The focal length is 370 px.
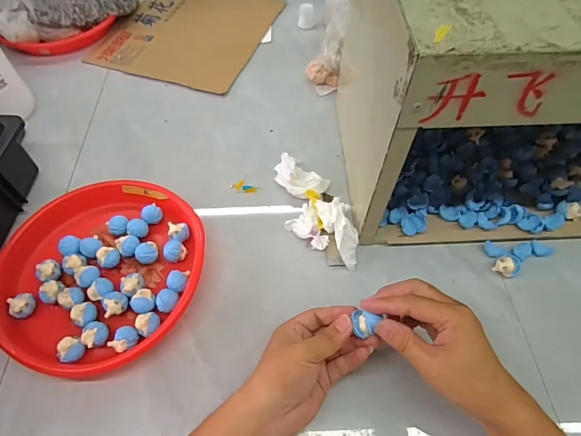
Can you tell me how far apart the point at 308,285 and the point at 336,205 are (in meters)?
0.11

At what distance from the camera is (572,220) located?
50.0 centimetres

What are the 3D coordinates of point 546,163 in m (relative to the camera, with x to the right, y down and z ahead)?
(0.364, -0.078, 0.540)

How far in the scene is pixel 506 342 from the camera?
43.6 cm

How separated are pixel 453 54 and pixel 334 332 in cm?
26.3

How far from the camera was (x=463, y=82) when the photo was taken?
0.29m

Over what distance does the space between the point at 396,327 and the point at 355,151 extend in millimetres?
317

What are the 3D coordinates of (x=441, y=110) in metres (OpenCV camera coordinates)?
(0.126, -0.089, 0.314)

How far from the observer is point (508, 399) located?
0.31 metres

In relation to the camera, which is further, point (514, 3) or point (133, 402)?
point (133, 402)

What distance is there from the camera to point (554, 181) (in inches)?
20.30

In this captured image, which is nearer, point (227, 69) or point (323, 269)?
point (323, 269)

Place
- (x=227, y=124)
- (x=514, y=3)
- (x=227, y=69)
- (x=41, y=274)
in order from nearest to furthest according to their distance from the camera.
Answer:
(x=514, y=3) → (x=41, y=274) → (x=227, y=124) → (x=227, y=69)

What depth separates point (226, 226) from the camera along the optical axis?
0.52 metres

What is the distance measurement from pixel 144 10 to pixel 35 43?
0.23 m

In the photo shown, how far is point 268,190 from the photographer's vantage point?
55.4 centimetres

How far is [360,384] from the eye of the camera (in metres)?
0.41

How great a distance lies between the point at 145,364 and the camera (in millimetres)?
411

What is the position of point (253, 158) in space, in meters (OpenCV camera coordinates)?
(-0.060, -0.095, 0.593)

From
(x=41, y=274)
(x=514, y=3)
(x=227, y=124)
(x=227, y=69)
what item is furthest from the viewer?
(x=227, y=69)

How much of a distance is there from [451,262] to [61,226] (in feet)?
1.71

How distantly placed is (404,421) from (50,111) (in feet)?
2.35

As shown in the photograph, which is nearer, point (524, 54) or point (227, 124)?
point (524, 54)
